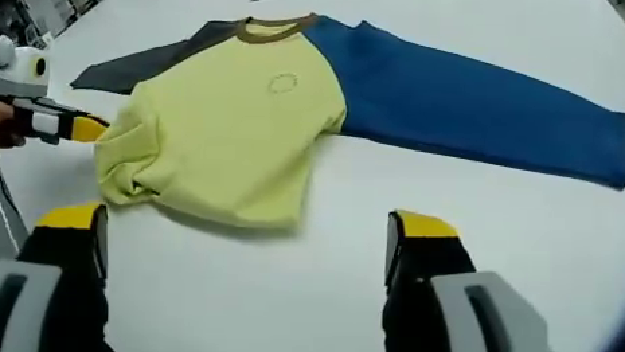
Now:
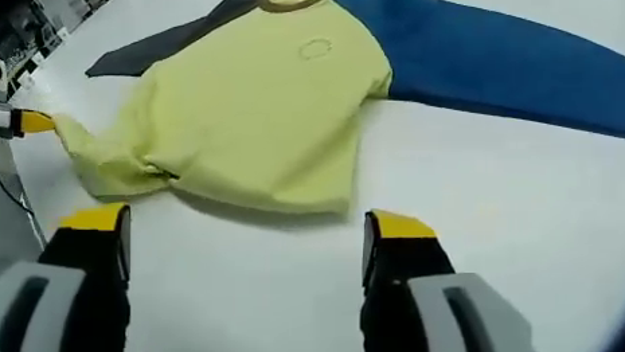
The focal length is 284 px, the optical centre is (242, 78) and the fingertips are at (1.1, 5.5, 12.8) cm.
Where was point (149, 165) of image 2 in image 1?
[136, 182]
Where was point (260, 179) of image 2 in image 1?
[226, 198]
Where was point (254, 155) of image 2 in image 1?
[222, 178]
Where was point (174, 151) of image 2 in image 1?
[156, 169]
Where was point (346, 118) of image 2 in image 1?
[301, 150]
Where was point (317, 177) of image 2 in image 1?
[273, 199]
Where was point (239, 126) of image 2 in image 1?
[211, 152]
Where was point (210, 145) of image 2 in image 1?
[186, 167]
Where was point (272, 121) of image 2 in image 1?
[239, 149]
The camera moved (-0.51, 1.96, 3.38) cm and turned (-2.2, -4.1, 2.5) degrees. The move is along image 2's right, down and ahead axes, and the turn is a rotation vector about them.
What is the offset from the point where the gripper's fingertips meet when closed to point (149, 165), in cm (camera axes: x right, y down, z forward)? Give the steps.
In image 1: (136, 182)
Lens distortion: too large to triangulate
Estimated depth ≈ 21.5 cm
Right of the camera ≈ -7.5 cm
Down from the camera ≈ 7.1 cm
Offset = (right, down, depth) - fingertips = (-7.5, 7.1, 21.5) - (1.1, 5.5, 12.8) = (-8.6, 1.6, 8.7) cm
Is that point where the fingertips would close? no
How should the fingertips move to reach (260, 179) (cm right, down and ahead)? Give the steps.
In image 1: (226, 198)
Lens distortion: too large to triangulate
Estimated depth ≈ 15.9 cm
Right of the camera ≈ 1.0 cm
Down from the camera ≈ 5.9 cm
Offset = (right, down, depth) - fingertips = (1.0, 5.9, 15.9) - (1.1, 5.5, 12.8) = (-0.1, 0.4, 3.1) cm
Is that point where the fingertips would close? no
